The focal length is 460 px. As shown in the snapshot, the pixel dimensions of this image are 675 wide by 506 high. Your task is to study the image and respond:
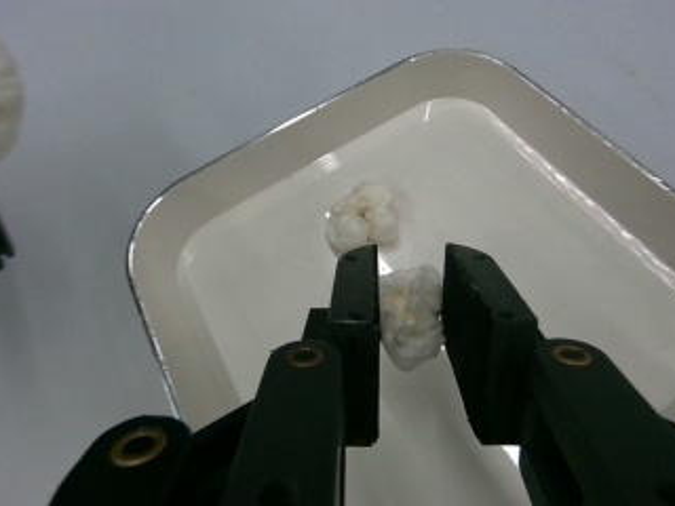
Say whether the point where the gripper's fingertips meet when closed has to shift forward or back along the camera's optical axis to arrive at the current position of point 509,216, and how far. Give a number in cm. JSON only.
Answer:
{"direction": "forward", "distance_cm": 3.8}

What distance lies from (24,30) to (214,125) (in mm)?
160

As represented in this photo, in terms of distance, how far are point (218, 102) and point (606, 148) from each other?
0.160 meters

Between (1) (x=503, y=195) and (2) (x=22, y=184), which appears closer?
(1) (x=503, y=195)

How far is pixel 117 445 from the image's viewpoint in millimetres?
57

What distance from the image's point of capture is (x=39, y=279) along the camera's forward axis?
7.07 inches

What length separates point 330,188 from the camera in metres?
0.171

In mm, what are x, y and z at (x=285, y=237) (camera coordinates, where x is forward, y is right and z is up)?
(164, -18, 6)

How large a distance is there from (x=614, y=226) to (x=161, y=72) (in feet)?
0.696

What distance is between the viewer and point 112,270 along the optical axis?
17.4 cm

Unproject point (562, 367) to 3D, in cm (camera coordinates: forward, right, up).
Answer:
(6.3, 3.2, -1.6)

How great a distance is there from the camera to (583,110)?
0.169 meters

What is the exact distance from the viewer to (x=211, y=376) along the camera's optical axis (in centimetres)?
14.3

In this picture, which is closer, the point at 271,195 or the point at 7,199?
the point at 271,195

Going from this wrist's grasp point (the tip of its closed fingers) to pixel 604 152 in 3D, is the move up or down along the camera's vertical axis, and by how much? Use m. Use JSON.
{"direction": "up", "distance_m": 0.038}

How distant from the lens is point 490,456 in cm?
11.6

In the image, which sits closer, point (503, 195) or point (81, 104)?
point (503, 195)

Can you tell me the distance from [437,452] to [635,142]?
0.423 ft

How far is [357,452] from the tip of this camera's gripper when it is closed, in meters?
0.050

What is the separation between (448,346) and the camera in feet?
0.296

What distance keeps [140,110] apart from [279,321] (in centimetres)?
13.4

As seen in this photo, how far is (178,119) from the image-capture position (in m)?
0.211

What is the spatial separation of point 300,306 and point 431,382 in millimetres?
48

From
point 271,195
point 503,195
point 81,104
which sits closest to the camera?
point 503,195

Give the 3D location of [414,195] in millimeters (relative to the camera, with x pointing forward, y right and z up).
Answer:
(162, 28, 21)

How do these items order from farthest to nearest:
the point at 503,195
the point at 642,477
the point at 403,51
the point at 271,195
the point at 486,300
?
the point at 403,51
the point at 271,195
the point at 503,195
the point at 486,300
the point at 642,477

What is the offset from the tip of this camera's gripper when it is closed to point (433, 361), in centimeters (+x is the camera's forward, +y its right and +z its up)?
(1.9, 1.0, -2.5)
